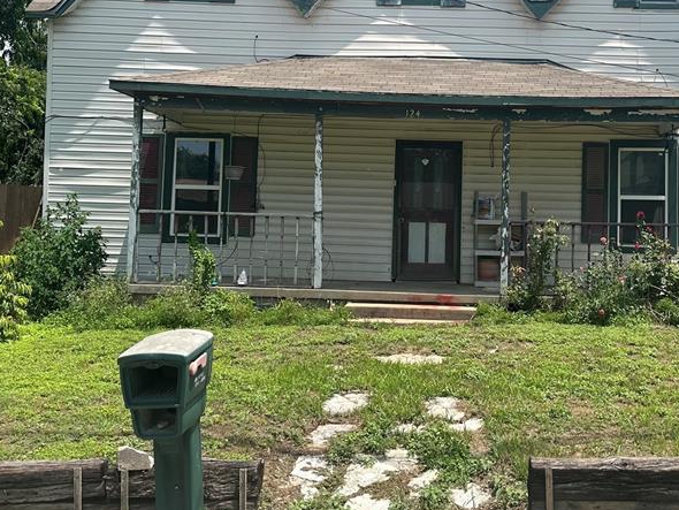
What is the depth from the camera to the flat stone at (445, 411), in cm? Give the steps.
Edge pixels: (425, 405), (465, 413)
Physical span across the line of sight ≈ 33.0 cm
Span in pixels = √((465 − 425)² + (413 − 405)²) = 41 px
Focal length ≈ 740 px
Distance = focal length × physical span ÷ span in pixels = 740 × 33.0 ÷ 41 = 595.6 cm
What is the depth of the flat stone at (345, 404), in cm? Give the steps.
Edge pixels: (321, 406), (368, 400)
Physical span across the line of sight ≈ 38.7 cm
Span in pixels = √((368 − 321)² + (406 − 400)²) = 47 px
Distance = focal length × physical span ÷ span in pixels = 740 × 38.7 ÷ 47 = 609.3 cm
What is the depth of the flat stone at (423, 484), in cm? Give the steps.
Edge pixels: (410, 490), (437, 470)
Physical span across the line of sight ≈ 21.9 cm
Span in pixels = √((437 − 410)² + (490 − 470)²) = 34 px
Distance = focal length × physical span ÷ span in pixels = 740 × 21.9 ÷ 34 = 476.6 cm
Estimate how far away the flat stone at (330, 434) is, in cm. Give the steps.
Edge pixels: (313, 447), (350, 423)
Physical span across the line of sight ≈ 32.8 cm
Span in pixels = √((350 − 313)² + (447 − 423)²) = 44 px
Distance = focal length × physical span ÷ span in pixels = 740 × 32.8 ÷ 44 = 551.6 cm
